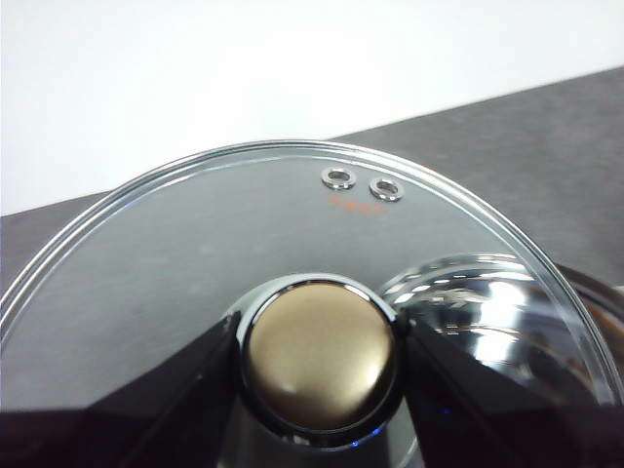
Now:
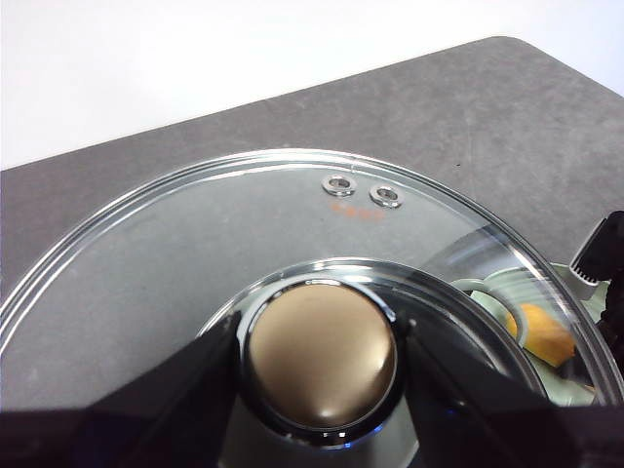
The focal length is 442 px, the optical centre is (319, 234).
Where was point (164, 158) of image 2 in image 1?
hidden
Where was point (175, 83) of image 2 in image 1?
[349, 100]
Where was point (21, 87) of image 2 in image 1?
[233, 102]
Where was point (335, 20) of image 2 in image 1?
[504, 41]
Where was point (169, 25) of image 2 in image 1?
[351, 51]
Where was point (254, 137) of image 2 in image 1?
[413, 150]
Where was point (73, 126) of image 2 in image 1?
[265, 135]
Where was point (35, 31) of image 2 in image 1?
[249, 57]
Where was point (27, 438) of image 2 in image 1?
on the gripper
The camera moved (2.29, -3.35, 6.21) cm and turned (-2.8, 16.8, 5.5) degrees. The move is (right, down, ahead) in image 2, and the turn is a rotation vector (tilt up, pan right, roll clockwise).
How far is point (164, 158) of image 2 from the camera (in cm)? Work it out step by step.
Match in image 1: hidden, so can't triangulate
Depth ≈ 66.6 cm
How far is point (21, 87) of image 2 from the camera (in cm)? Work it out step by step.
Match in image 1: (233, 102)
Lens distortion: small
Corrected for the turn = (233, 102) rotated by (2.8, -16.8, -5.5) degrees = (67, 78)
Disparity in x = 67 - 21 = 46 px
Pixels from centre = 67 - 319 = -252 px
Depth = (focal length · move right - pixels from centre · move ahead) / disparity = (442 · 2.29 - (-252) · 6.21) / 46 = (1012.18 - (-1564.92)) / 46 = 2577.1 / 46 = 56.0 cm
